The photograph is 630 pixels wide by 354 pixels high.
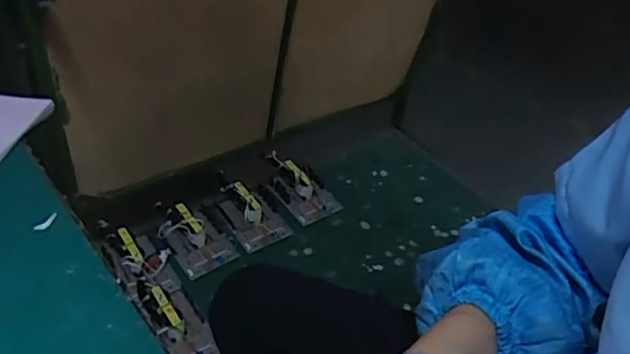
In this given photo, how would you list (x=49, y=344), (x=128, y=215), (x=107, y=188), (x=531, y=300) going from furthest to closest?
(x=128, y=215)
(x=107, y=188)
(x=49, y=344)
(x=531, y=300)

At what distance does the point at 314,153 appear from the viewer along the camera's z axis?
1.428 meters

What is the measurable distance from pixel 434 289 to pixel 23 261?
328 mm

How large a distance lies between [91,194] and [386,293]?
605mm

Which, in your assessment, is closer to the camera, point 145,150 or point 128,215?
point 128,215

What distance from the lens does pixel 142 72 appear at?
1.174m

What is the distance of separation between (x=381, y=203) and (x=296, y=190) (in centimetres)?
19.9

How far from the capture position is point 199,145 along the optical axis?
134.0 centimetres

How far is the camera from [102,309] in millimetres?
403

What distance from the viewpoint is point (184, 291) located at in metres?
1.010

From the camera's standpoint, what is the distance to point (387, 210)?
1.224 metres

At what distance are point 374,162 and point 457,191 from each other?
0.221 meters

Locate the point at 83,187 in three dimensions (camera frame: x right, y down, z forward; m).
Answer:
(-0.425, 0.019, 0.978)

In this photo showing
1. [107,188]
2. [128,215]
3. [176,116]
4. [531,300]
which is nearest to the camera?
[531,300]

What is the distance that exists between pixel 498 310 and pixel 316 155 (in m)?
1.111

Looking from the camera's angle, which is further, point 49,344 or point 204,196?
point 204,196

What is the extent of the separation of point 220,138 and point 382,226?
45.0 cm

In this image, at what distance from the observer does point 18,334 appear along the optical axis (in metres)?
0.385

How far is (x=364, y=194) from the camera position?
1273 mm

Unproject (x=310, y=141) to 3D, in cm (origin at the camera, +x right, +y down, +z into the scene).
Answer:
(-1.3, -9.4, 139.3)

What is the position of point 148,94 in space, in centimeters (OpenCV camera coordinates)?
(-38.5, -19.1, 122.9)

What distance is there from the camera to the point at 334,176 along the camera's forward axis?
1.296 meters

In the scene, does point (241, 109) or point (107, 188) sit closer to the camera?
point (107, 188)
